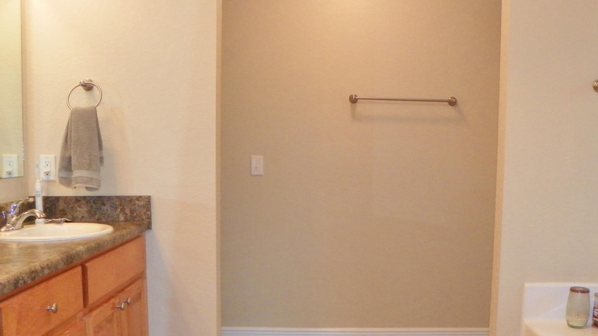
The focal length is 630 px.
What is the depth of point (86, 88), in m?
2.729
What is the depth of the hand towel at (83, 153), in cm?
274.2
